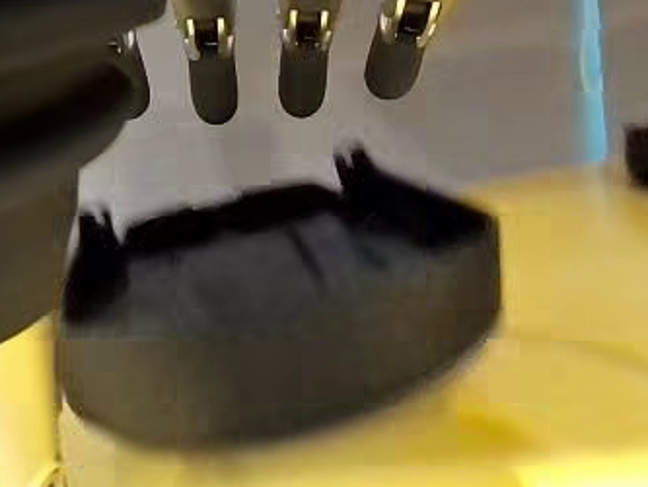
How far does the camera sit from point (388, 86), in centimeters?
around 17.8 centimeters

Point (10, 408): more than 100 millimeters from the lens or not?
no

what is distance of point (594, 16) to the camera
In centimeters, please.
around 62.3 centimeters

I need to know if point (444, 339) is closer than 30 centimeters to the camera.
yes

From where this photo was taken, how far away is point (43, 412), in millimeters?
around 75 millimeters

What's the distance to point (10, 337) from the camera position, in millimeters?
around 65 millimeters

